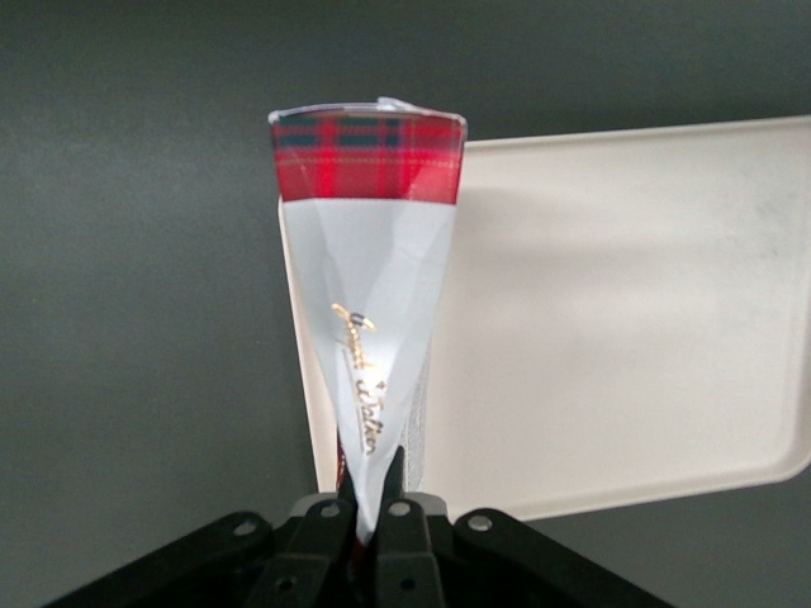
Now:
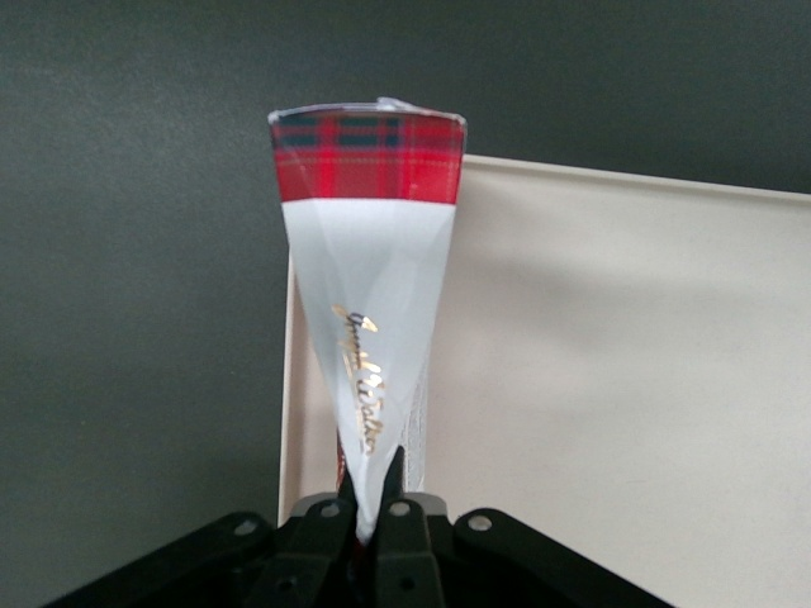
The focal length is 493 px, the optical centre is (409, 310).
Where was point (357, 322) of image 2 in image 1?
moved
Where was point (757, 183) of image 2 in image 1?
[628, 125]
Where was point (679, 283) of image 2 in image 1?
[584, 213]
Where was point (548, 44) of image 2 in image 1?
[445, 51]
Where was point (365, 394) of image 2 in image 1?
moved
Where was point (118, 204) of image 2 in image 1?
[150, 229]
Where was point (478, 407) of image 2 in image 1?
[447, 336]
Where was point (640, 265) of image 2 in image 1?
[550, 204]
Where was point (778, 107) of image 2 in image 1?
[631, 65]
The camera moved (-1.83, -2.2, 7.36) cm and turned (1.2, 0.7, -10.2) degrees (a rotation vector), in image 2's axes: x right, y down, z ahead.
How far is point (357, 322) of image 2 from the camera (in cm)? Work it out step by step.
Same point in image 1: it moved, so can't triangulate
Estimated depth ≈ 12.1 cm
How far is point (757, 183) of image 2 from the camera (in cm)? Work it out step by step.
Same point in image 1: (628, 125)
Lens distortion: small
Corrected for the turn = (628, 125) rotated by (-1.2, -0.7, 10.2) degrees = (647, 178)
Parallax in x = 647 - 757 = -110 px
Pixels from centre = 647 - 409 = 238 px
Depth = (focal length · move right - pixels from centre · move ahead) / parallax = (493 · (-1.83) - 238 · 7.36) / (-110) = (-902.19 - 1751.68) / (-110) = -2653.87 / (-110) = 24.1 cm
